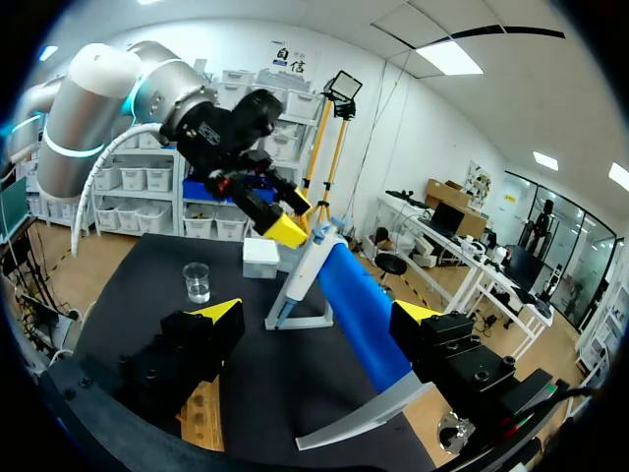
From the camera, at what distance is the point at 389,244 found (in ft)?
7.963

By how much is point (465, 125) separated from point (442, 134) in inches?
29.99

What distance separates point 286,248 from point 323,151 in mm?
1833

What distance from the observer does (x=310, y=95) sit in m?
1.534

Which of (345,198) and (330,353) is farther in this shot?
(345,198)

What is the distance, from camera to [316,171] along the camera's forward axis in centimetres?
236.5

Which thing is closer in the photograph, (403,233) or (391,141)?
(391,141)

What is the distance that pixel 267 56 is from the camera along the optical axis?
1.629 metres

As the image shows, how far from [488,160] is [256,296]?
517.6 cm

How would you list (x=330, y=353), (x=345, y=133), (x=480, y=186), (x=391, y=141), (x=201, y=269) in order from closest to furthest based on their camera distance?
(x=330, y=353) < (x=201, y=269) < (x=345, y=133) < (x=391, y=141) < (x=480, y=186)

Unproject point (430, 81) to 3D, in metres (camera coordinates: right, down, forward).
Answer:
(1.594, -2.122, 2.060)

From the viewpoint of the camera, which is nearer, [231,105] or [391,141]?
[231,105]

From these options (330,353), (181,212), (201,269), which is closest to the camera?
(330,353)

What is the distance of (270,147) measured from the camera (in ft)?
5.434

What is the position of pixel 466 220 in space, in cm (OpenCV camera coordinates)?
(216.1, -14.0, 248.8)

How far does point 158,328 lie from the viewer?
31.5cm

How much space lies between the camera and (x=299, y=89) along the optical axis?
6.255ft

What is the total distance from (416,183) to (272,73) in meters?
2.537

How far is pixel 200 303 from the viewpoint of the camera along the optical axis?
1.414ft

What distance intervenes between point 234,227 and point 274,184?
5.808 feet

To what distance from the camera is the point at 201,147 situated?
0.179 metres

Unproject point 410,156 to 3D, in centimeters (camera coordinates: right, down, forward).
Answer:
(134.2, -107.9, 270.9)

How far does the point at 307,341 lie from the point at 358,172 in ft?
7.961
